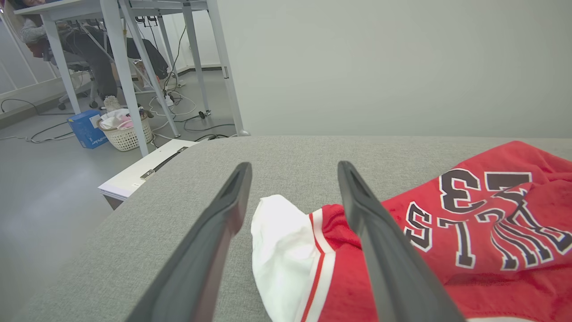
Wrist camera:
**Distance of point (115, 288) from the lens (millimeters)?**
206

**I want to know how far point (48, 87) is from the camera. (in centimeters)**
208.7

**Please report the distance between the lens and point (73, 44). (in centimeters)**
165.1

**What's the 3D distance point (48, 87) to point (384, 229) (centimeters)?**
325.3

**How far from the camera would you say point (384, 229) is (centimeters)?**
6.9

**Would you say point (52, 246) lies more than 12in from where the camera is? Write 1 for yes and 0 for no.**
1

